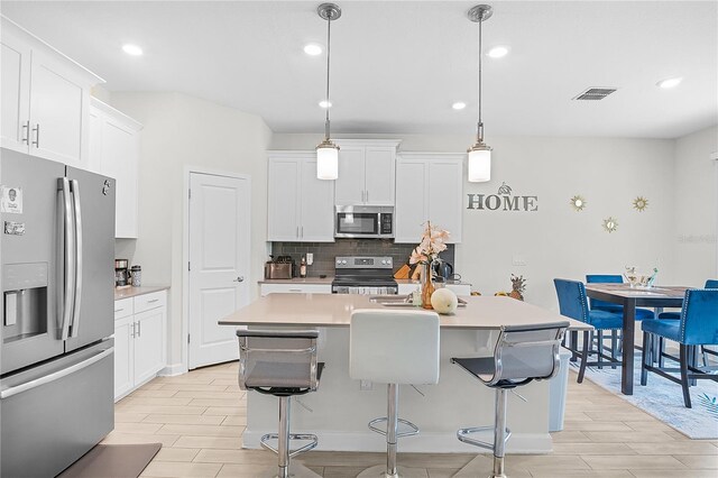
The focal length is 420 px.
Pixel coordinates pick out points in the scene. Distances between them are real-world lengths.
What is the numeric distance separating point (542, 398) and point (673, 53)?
8.94 ft

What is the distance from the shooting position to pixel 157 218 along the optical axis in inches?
164

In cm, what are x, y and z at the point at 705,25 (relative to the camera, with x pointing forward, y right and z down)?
(276, 226, -139)

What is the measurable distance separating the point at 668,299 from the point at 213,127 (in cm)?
462

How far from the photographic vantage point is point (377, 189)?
517cm

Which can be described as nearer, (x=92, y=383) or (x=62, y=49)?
(x=92, y=383)

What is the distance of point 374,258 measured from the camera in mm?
5422

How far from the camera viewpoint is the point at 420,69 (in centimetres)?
352

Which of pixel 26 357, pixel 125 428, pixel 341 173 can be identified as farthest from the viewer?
pixel 341 173

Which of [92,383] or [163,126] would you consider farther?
[163,126]

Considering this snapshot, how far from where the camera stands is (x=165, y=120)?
4195mm

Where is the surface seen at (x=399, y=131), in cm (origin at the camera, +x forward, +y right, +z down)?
(545, 53, -138)

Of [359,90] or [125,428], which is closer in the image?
[125,428]

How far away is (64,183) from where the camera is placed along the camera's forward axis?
7.41 ft

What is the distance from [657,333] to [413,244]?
2716mm

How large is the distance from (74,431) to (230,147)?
3064 millimetres

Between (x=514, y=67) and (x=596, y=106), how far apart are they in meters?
1.50

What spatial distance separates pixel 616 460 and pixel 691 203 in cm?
413

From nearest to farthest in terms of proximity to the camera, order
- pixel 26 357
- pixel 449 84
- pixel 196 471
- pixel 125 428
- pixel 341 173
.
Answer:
1. pixel 26 357
2. pixel 196 471
3. pixel 125 428
4. pixel 449 84
5. pixel 341 173

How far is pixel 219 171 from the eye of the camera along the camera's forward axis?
4504mm

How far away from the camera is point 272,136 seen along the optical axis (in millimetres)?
5512

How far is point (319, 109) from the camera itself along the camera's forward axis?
180 inches

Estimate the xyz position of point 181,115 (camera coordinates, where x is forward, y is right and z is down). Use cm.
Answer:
(422, -178, -124)
